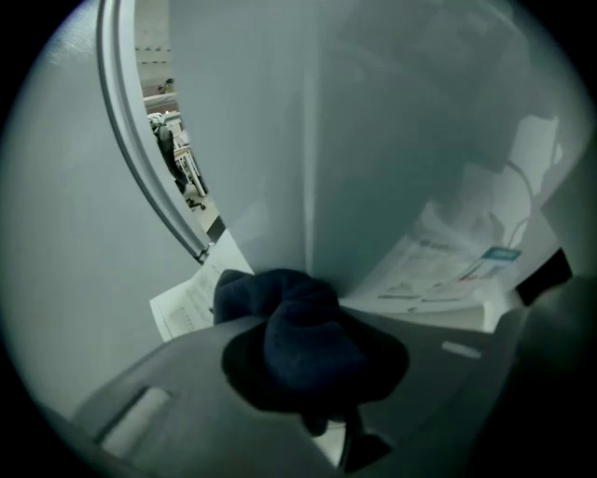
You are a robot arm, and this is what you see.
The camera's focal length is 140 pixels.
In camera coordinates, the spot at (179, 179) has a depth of 1145 millimetres.
